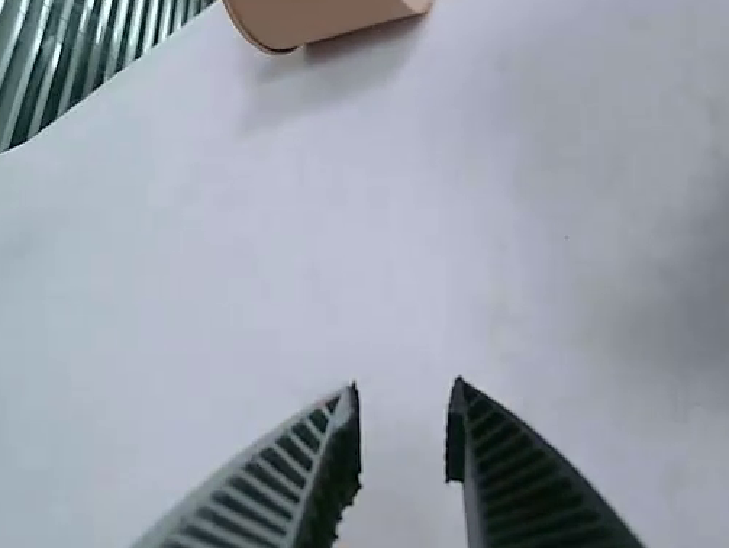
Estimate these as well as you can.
**camera to the surface at (12, 367) distance pls
A: 12.9 inches B: 7.2 inches**
A

**Give me the depth of the surface at (323, 434).
A: 4.7 inches B: 2.2 inches**
A

**Need depth of the surface at (148, 264) from the camera.
A: 3.3 inches B: 12.1 inches C: 6.4 inches**
B

**Looking at this photo, what's the depth of the surface at (96, 463)?
A: 10.5 inches B: 4.8 inches**
A

